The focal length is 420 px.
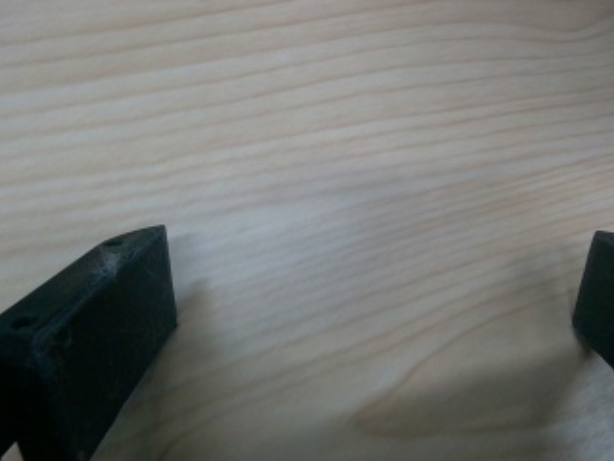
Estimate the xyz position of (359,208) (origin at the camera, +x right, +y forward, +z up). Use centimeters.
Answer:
(1.4, 10.9, 0.6)

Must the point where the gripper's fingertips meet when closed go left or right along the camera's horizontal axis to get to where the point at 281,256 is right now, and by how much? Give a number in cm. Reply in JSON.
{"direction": "left", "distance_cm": 2.4}

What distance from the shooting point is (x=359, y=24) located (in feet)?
0.451

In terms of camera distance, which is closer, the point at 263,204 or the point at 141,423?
the point at 141,423

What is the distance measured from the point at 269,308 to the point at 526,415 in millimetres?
61

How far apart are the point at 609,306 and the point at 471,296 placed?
0.096ft

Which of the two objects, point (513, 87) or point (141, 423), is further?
point (513, 87)

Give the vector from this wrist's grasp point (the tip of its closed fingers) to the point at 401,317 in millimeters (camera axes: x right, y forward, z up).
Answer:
(5, -16, -13)

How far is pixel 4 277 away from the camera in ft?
0.352

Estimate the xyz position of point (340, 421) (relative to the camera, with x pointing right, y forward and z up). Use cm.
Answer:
(0.7, 8.8, -4.1)

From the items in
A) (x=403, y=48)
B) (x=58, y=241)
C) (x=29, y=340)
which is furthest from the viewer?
(x=403, y=48)

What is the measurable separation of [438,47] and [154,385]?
0.126 metres

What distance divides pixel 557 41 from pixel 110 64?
0.144 meters

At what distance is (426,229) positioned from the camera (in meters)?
0.105

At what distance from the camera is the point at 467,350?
92 millimetres

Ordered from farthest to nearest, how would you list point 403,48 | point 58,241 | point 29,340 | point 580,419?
point 403,48 → point 58,241 → point 580,419 → point 29,340

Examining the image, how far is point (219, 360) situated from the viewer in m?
0.096

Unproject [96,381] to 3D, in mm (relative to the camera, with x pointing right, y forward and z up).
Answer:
(-32, 67, -23)

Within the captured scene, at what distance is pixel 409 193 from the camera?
0.110m

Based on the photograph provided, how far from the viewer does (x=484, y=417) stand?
3.40 inches

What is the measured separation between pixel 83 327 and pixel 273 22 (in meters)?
0.115

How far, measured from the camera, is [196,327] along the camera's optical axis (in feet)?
0.325

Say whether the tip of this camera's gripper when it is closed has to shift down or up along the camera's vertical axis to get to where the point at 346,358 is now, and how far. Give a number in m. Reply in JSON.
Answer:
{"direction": "down", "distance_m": 0.021}

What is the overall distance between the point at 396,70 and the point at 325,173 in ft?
0.143

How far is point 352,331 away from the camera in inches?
3.79

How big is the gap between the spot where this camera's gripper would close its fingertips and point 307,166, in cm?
3.1

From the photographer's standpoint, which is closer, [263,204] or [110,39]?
[263,204]
